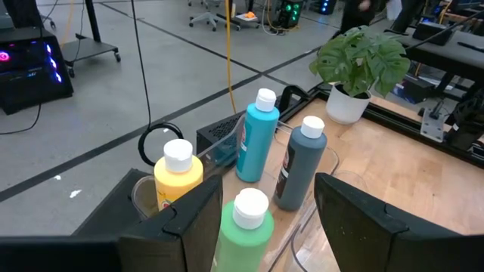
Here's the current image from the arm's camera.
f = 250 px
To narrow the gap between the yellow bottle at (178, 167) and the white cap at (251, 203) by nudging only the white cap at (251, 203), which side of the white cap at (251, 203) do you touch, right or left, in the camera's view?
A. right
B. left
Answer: A.
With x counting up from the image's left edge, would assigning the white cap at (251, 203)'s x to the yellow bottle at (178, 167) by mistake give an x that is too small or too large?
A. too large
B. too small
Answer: A.
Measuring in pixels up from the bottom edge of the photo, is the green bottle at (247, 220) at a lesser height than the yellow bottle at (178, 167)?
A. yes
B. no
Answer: A.
